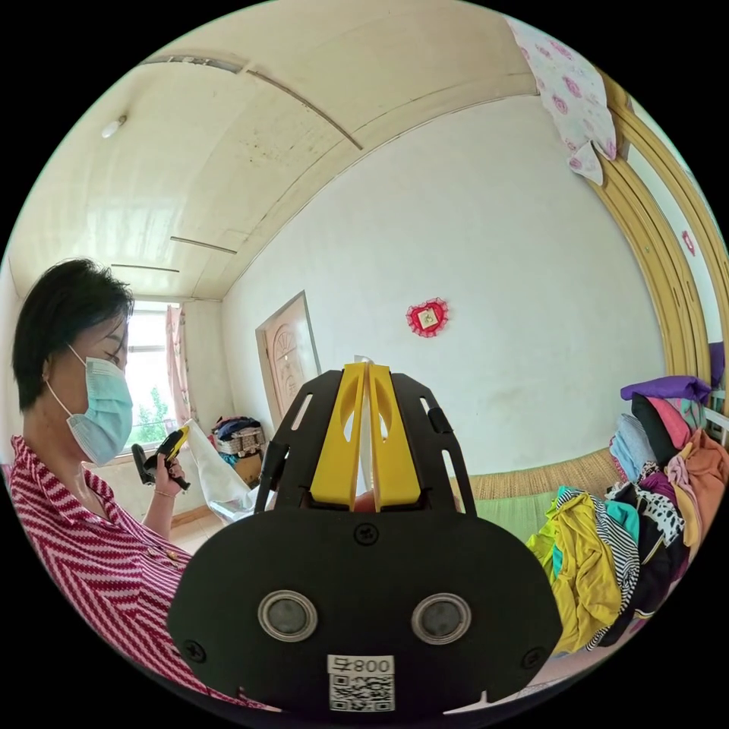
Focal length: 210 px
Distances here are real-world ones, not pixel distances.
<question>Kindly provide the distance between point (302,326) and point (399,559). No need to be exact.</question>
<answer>Roughly 219 cm.</answer>
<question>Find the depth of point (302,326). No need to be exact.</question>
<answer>About 207 cm.</answer>
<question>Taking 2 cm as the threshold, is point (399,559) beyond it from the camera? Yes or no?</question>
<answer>Yes</answer>
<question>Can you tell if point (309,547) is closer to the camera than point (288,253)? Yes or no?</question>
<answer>Yes</answer>
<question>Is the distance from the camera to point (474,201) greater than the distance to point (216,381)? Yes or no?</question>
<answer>No</answer>
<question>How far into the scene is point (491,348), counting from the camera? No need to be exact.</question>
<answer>Maybe 120 cm.</answer>
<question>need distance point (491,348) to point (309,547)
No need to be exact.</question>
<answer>Looks like 141 cm.</answer>
